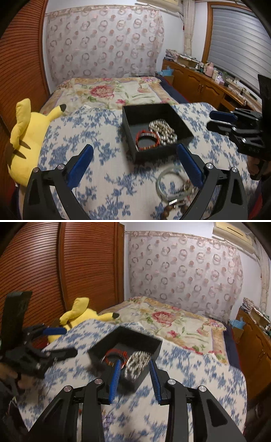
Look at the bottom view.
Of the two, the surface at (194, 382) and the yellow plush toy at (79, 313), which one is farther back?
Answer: yellow plush toy at (79, 313)
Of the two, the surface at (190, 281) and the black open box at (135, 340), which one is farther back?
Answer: surface at (190, 281)
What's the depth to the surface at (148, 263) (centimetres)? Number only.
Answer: 167.2
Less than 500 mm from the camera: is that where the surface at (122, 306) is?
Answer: No.
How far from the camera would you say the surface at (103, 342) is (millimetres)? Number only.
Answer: 254
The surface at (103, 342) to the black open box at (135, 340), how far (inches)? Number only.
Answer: 3.4
